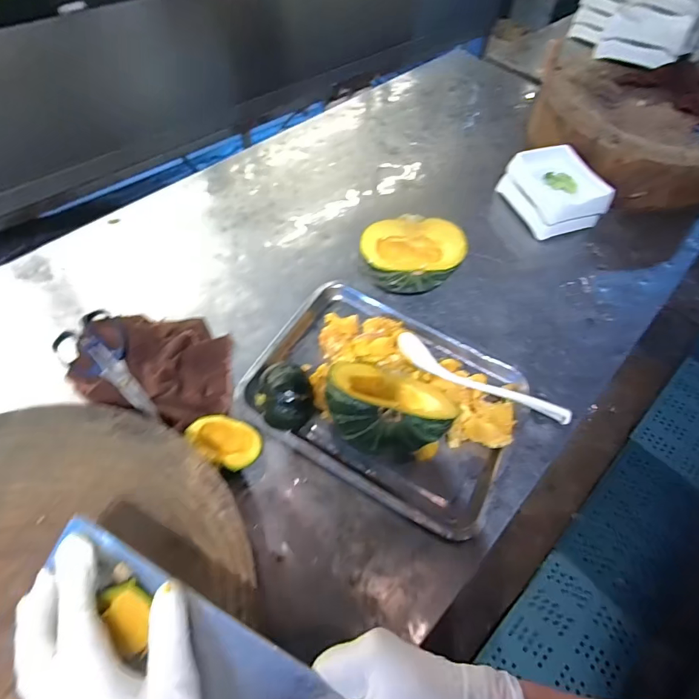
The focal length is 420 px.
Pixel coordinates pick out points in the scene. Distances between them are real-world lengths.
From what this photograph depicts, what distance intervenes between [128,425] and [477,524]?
0.394 metres

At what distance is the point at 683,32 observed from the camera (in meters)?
0.815

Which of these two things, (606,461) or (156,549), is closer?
(156,549)

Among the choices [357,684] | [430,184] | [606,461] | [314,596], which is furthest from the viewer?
[606,461]

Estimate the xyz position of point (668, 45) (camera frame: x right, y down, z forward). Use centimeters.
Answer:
(62.5, -59.6, 82.4)

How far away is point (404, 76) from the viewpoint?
1.035 m

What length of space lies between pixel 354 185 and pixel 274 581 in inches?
26.57

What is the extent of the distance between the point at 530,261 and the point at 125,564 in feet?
2.414

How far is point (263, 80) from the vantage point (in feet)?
6.138

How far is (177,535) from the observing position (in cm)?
36.8

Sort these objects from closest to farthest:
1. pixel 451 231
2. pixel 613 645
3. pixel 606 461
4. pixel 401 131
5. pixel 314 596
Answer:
pixel 314 596
pixel 451 231
pixel 401 131
pixel 613 645
pixel 606 461

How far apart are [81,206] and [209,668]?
4.257 ft

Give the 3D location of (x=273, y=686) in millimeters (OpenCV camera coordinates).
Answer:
(-51, 226, 283)

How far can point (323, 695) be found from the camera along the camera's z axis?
0.275 metres

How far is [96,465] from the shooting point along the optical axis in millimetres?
401

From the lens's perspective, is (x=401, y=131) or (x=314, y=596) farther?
(x=401, y=131)

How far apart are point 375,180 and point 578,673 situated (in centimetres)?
123.3

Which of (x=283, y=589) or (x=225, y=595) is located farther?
(x=283, y=589)

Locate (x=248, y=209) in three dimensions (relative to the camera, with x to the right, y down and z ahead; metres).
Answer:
(-0.183, -0.253, 0.762)

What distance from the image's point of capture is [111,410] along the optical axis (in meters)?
0.433

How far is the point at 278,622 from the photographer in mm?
448

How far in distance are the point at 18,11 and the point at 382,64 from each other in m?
1.080

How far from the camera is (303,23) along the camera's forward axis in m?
1.762
